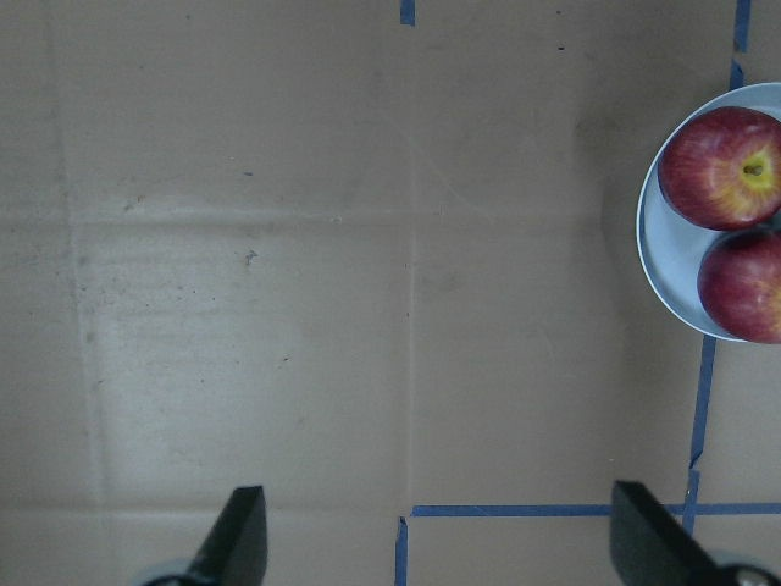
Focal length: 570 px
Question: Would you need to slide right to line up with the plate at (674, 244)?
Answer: Yes

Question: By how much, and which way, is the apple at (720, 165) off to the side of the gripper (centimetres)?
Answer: Right by 18.5 cm

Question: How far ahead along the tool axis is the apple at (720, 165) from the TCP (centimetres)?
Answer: 19.8 cm

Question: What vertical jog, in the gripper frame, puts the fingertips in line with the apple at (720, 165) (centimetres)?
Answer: Up by 11.7 cm

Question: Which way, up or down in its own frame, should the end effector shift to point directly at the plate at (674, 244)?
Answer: Up

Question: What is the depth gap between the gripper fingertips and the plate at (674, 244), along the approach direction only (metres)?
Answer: 0.262 m

